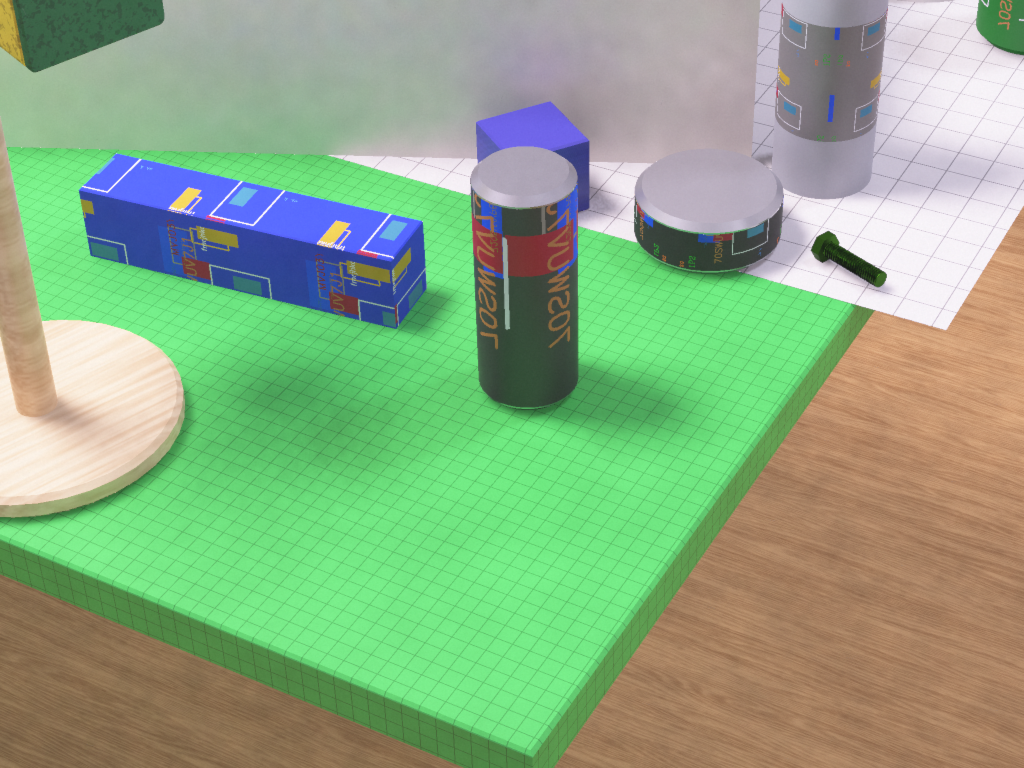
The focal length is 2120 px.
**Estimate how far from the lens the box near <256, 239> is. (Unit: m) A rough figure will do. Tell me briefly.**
Close to 1.2 metres.

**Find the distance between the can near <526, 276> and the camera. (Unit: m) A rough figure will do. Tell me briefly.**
1.0 metres or so.

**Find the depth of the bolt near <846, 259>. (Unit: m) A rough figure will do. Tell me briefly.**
Roughly 1.2 metres.

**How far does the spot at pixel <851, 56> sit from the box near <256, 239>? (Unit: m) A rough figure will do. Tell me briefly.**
approx 0.4 metres

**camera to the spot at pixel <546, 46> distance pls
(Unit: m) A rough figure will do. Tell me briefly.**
Roughly 1.2 metres.

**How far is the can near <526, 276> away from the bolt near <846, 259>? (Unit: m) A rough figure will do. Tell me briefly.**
approx 0.2 metres

